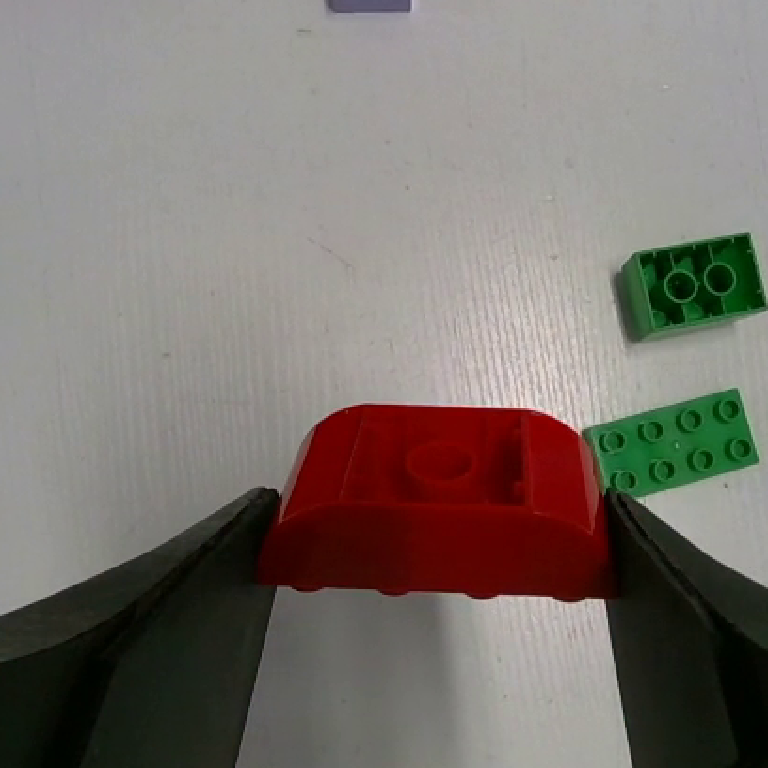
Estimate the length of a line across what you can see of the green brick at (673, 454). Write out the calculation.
Actual span ≈ 3.0 cm
Edge pixels: (661, 409), (682, 484)
Apparent span = sqrt((682 - 661)^2 + (484 - 409)^2) = 78 px
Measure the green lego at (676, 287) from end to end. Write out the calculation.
Actual span ≈ 5.2 cm
Edge pixels: (625, 297), (759, 272)
Apparent span = sqrt((759 - 625)^2 + (297 - 272)^2) = 136 px
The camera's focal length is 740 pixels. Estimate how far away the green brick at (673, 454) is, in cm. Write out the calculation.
Distance = focal length * actual span / apparent span = 740 * 3.0 / 78 = 28.5 cm
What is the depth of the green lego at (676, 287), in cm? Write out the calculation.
Distance = focal length * actual span / apparent span = 740 * 5.2 / 136 = 28.3 cm
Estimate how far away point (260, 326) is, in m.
0.290
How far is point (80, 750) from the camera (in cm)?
7.2
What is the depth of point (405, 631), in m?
0.283
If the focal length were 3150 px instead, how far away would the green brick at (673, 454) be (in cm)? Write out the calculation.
Distance = focal length * actual span / apparent span = 3150 * 3.0 / 78 = 121.2 cm
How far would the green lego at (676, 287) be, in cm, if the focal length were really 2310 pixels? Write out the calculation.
Distance = focal length * actual span / apparent span = 2310 * 5.2 / 136 = 88.3 cm
